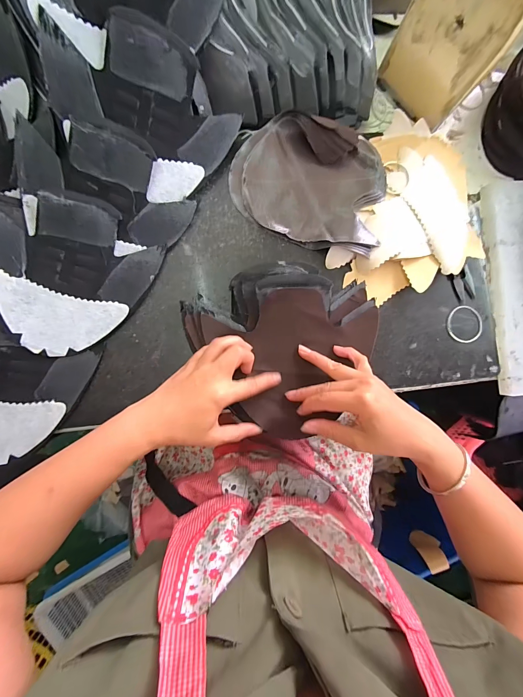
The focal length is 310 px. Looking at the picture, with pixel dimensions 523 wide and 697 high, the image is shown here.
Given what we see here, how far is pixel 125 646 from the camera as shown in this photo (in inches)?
7.57

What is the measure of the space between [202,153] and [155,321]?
0.696 ft

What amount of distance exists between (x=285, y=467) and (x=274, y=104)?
458 mm

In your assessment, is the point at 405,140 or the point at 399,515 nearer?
the point at 405,140

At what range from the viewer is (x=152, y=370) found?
37.5 cm

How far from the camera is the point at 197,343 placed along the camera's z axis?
14.17 inches

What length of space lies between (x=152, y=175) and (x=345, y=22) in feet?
0.916

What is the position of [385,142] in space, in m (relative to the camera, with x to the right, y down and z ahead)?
(0.166, -0.274, 0.407)

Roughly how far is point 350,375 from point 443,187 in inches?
11.52

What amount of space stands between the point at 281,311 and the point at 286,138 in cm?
22.6

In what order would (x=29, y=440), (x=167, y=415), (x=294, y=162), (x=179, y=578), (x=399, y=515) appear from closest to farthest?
1. (x=179, y=578)
2. (x=167, y=415)
3. (x=29, y=440)
4. (x=294, y=162)
5. (x=399, y=515)

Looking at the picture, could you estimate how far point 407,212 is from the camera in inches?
15.57

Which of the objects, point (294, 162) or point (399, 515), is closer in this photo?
point (294, 162)

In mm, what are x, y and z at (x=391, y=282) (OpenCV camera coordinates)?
(172, -87, 403)

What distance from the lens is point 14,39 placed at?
304 mm

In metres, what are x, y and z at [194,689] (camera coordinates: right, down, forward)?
(-0.036, 0.185, 0.166)

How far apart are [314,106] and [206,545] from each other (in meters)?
0.497

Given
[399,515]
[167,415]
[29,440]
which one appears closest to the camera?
[167,415]

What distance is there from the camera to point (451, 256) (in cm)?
39.4

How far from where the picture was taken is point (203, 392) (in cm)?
30.7

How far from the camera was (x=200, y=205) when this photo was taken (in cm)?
38.6

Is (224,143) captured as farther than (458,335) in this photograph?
No

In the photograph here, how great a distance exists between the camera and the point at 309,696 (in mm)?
186
